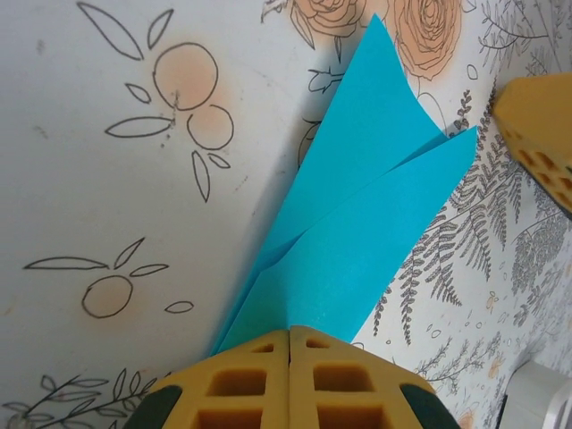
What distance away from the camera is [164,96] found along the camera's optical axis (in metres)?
0.062

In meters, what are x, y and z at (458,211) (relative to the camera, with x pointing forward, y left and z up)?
(0.144, -0.072, 0.001)

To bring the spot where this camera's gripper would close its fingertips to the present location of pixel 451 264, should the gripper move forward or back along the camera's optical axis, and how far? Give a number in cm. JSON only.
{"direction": "forward", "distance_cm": 5.8}

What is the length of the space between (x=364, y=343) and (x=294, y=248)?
0.055m

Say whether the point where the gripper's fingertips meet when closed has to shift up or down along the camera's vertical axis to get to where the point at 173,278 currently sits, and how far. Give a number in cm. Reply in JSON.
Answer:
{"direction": "up", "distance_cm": 2.2}

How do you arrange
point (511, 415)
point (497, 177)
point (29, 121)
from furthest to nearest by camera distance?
point (511, 415), point (497, 177), point (29, 121)

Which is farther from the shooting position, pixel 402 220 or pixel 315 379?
pixel 402 220

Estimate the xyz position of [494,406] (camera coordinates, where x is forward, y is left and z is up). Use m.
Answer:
(0.251, -0.153, -0.138)

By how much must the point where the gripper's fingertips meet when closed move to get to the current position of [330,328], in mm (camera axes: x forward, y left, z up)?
(10, -12, 1)

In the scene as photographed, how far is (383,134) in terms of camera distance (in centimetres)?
9.8

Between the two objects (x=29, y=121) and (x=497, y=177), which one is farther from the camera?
(x=497, y=177)

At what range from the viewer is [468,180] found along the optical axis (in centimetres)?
14.4

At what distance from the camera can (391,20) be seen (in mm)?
94

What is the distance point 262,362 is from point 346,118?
60mm

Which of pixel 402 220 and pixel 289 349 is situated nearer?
pixel 289 349

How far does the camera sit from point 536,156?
0.134 metres

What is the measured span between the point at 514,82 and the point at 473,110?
0.065 feet

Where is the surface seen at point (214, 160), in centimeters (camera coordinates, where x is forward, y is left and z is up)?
(7.0, 1.4, 1.1)

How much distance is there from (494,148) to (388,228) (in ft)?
0.267

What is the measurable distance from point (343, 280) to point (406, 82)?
5.9 cm

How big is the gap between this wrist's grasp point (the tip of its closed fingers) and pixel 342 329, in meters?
0.022

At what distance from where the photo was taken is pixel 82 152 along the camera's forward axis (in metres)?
0.056

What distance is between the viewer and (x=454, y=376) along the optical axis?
185 mm

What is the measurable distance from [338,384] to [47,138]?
0.069m

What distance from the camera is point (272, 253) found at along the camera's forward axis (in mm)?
84

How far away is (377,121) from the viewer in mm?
95

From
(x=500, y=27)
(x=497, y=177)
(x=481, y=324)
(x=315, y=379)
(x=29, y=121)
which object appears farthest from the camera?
(x=481, y=324)
